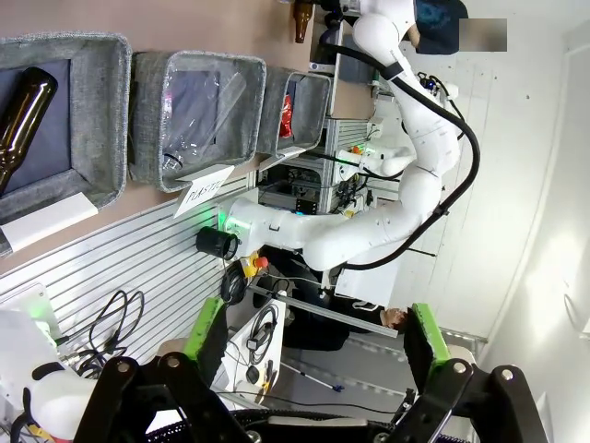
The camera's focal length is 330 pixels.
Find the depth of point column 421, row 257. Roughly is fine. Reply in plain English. 13 ft from the camera.
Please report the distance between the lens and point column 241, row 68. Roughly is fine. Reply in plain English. 2 ft.
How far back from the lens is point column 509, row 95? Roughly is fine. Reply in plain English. Its depth is about 9 ft.
